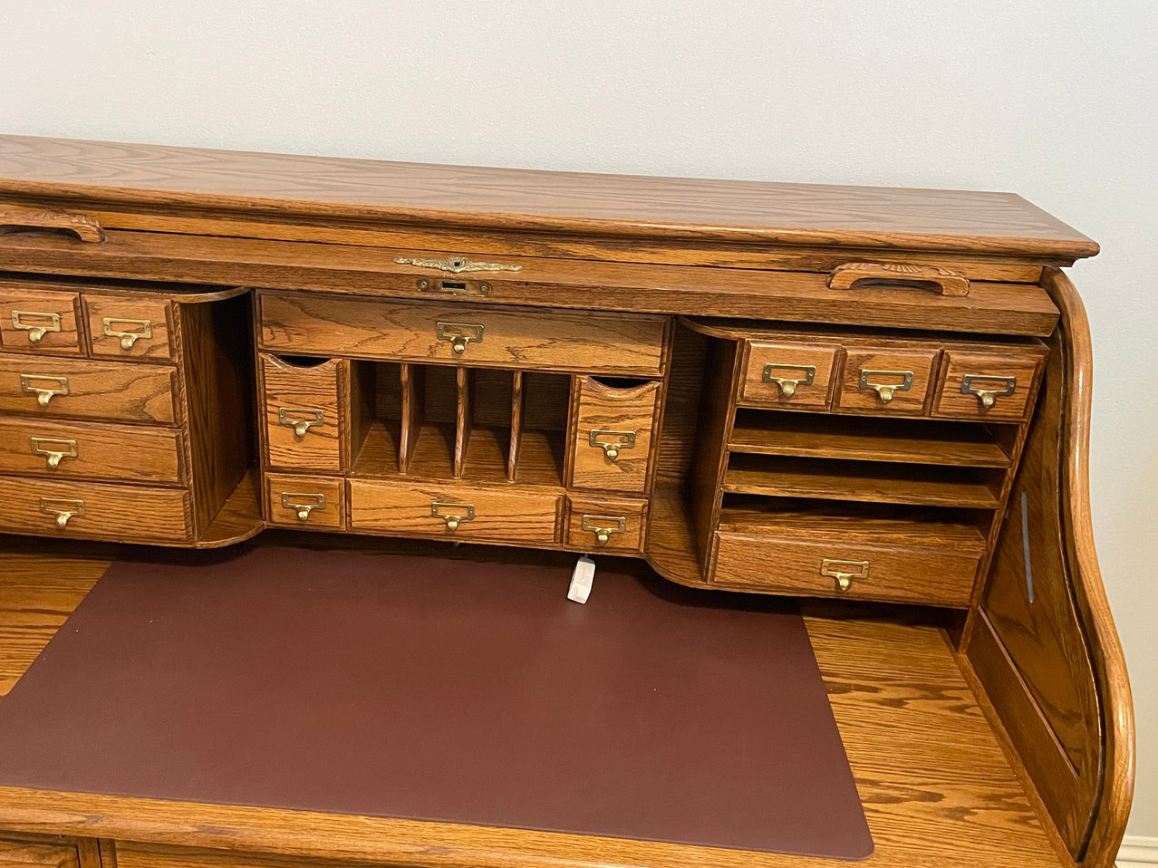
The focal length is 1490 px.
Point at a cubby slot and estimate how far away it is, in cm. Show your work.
Position in the image: (873, 438)
Endpoints: (731, 429), (1011, 446)
Size in pixels = sqrt((1011 - 731)^2 + (446 - 429)^2) = 281 px
Actual size: about 31.3 cm
Distance = focal length * actual size / size in pixels = 1490 * 31.3 / 281 = 166.0 cm
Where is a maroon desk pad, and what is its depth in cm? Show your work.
Position in the image: (436, 697)
Endpoints: (30, 670), (834, 729)
Size in pixels = sqrt((834 - 30)^2 + (729 - 670)^2) = 806 px
Actual size: about 86.7 cm
Distance = focal length * actual size / size in pixels = 1490 * 86.7 / 806 = 160.3 cm
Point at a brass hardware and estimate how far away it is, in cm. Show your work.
Position in the image: (457, 265)
Endpoints: (395, 261), (521, 267)
Size in pixels = sqrt((521 - 395)^2 + (267 - 261)^2) = 126 px
Actual size: about 13.4 cm
Distance = focal length * actual size / size in pixels = 1490 * 13.4 / 126 = 158.5 cm
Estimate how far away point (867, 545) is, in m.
1.675
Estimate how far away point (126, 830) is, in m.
1.447
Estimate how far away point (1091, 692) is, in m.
1.433
